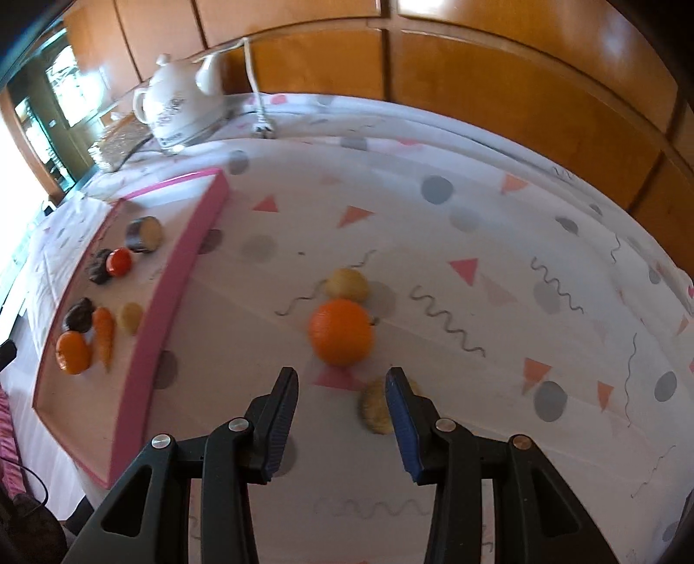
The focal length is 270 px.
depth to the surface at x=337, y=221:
22.2 cm
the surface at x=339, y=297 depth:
17.2 cm
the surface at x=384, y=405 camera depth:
12.9 cm
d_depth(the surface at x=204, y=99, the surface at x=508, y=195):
10.6 cm
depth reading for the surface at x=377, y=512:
11.7 cm
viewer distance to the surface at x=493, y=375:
15.1 cm
